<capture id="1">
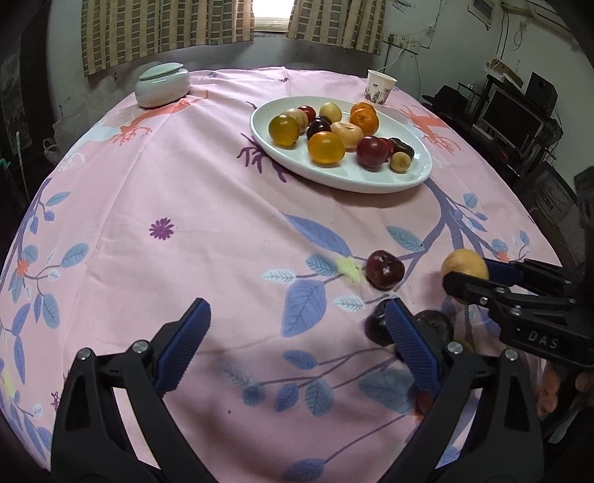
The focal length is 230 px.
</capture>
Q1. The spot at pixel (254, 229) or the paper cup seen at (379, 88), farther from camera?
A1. It's the paper cup seen at (379, 88).

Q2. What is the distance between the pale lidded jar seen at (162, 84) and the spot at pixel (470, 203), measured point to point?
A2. Close to 61.8 centimeters.

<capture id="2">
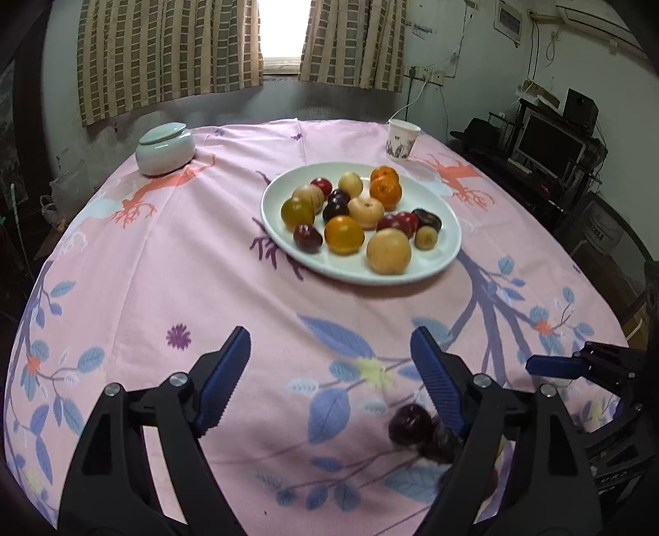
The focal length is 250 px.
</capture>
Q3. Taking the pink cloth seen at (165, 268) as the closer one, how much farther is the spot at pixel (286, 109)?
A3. Looks like 76.7 centimeters.

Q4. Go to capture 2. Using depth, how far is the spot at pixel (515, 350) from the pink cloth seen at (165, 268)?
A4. My estimate is 39.6 centimeters.

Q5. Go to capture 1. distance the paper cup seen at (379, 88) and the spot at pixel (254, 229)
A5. 46.2 centimeters or so.

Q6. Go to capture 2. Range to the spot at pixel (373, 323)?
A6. It's 22.6 centimeters away.

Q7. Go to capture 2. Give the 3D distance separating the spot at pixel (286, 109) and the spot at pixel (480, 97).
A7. roughly 113.9 centimeters

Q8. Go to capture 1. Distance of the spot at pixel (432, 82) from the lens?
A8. The camera is 101.7 centimeters from the spot at pixel (432, 82).

